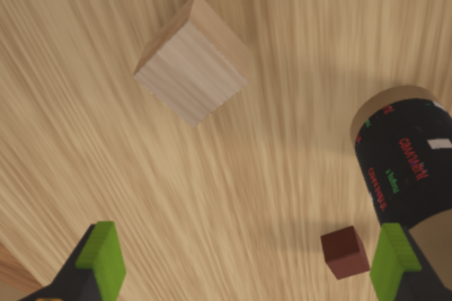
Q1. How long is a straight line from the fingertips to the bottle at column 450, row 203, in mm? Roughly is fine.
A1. 89 millimeters

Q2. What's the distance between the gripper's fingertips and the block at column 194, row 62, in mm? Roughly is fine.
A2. 93 millimeters

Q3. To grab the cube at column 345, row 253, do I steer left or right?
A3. right

